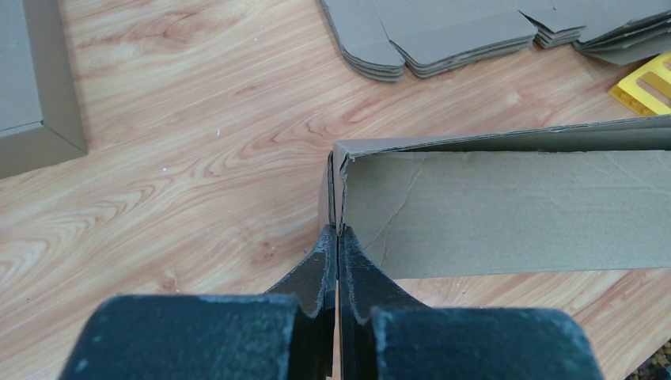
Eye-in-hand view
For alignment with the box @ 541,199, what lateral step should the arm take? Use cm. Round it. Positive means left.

-10

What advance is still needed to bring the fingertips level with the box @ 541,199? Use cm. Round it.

2

